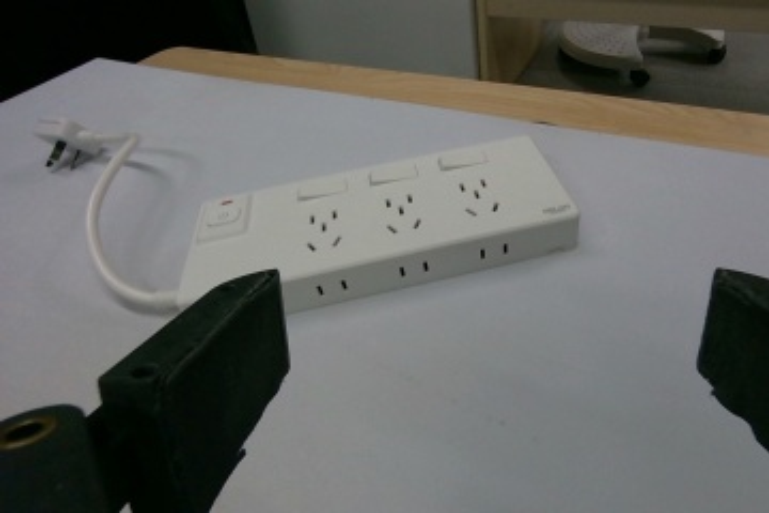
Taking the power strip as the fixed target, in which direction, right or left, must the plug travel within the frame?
right
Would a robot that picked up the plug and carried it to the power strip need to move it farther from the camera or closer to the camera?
closer
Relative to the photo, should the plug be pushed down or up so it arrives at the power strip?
down
